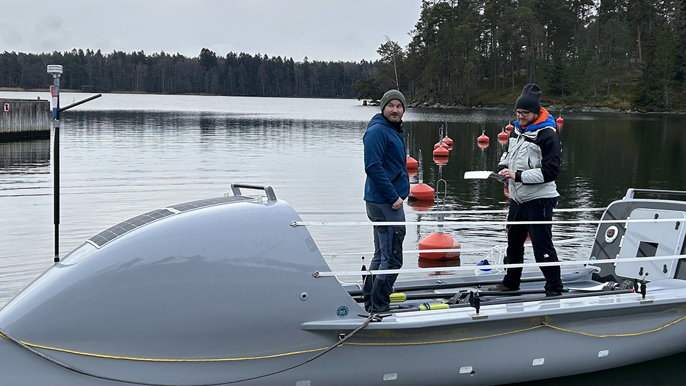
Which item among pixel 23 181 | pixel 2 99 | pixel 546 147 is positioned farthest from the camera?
pixel 2 99

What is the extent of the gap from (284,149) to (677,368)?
1128 inches

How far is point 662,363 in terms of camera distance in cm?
755

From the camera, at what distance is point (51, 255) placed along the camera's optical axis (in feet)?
38.7

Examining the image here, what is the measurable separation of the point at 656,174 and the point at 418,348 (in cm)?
2169

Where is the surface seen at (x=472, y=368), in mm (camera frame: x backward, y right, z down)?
(-6240, 1204, 1617)

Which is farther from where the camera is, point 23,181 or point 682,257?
point 23,181

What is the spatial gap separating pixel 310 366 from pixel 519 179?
2857 mm

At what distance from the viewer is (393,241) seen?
6488 millimetres

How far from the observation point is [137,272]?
5416 millimetres

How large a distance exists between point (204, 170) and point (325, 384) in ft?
65.1

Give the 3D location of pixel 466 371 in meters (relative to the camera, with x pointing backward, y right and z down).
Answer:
(-6.23, 1.15, 1.64)

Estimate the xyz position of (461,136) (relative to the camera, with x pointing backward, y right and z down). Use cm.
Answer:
(-4503, 812, -387)

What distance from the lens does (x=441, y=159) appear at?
2906 centimetres

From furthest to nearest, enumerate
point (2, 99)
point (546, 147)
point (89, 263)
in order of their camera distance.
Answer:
point (2, 99) > point (546, 147) > point (89, 263)

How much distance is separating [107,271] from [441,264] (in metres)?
7.48

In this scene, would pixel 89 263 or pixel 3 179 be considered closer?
pixel 89 263

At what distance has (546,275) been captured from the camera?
7.27 metres

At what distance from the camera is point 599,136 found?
44681 mm

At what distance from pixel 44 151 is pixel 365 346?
30057 millimetres

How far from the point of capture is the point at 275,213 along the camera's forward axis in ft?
18.8

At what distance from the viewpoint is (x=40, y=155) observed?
2982cm
